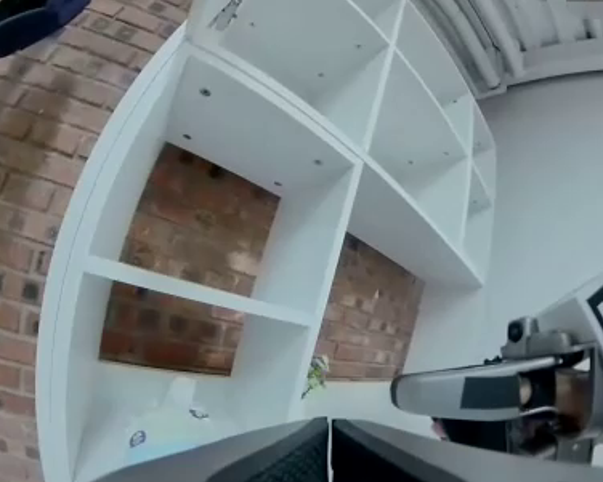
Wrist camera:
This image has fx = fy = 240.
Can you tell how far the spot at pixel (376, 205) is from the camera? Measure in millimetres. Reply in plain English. In camera coordinates, the spot at pixel (376, 205) has a depth of 497 millimetres.
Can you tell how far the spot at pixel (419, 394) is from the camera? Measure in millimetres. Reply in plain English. In camera coordinates, the spot at pixel (419, 394) has a depth of 119 millimetres.
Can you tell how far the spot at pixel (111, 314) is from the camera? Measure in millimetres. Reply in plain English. In camera coordinates, the spot at pixel (111, 314) has a depth of 414 millimetres.
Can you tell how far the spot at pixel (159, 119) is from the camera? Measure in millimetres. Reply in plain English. In camera coordinates, the spot at pixel (159, 119) has a depth of 291 millimetres.
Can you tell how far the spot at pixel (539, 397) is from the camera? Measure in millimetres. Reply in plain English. In camera coordinates, the spot at pixel (539, 397) has a depth of 87 millimetres.
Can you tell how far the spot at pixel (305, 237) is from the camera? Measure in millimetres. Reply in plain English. In camera coordinates, the spot at pixel (305, 237) has a depth of 401 millimetres.
